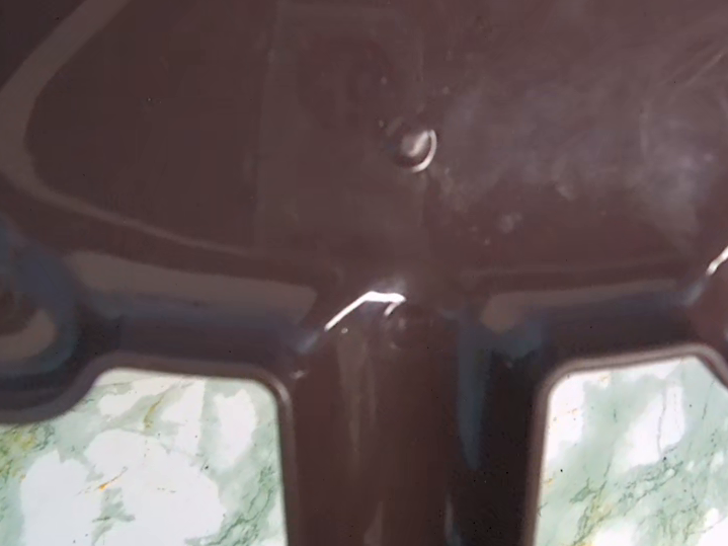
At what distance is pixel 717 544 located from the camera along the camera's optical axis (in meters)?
0.355

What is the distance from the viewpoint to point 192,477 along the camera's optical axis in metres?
0.367

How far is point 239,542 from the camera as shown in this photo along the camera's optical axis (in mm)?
359

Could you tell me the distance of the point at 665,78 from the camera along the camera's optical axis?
0.232 ft

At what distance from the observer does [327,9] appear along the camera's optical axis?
7.0cm

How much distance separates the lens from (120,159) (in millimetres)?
73

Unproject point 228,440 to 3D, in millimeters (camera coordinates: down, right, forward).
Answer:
(83, -71, 372)

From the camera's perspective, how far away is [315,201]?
74 millimetres

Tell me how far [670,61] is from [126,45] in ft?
0.185

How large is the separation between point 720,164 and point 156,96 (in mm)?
61

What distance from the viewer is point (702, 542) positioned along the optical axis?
1.166ft

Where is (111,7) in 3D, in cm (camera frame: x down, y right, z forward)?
(-2.5, -2.5, 7.0)

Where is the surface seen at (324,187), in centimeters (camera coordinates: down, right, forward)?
(-0.9, -0.4, 7.3)

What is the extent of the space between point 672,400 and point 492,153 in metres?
0.351

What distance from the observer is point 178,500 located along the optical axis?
1.194ft
